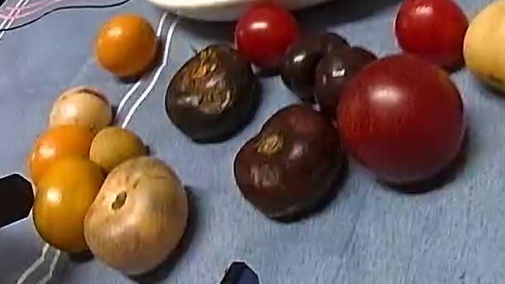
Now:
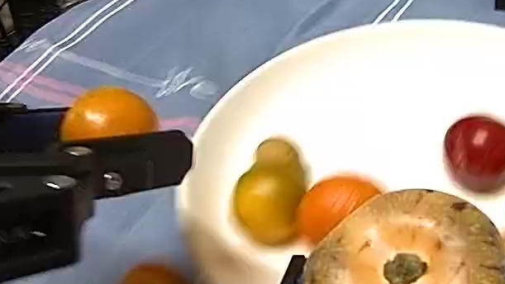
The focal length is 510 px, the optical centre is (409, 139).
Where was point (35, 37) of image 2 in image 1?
out of view
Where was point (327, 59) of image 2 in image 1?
out of view
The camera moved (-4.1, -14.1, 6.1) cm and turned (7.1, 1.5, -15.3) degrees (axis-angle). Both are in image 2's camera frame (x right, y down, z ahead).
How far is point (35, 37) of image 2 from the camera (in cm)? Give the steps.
Same point in image 1: out of view, so can't triangulate
Depth: about 41.4 cm
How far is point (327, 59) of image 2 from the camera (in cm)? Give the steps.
Same point in image 1: out of view, so can't triangulate
Depth: about 33.8 cm
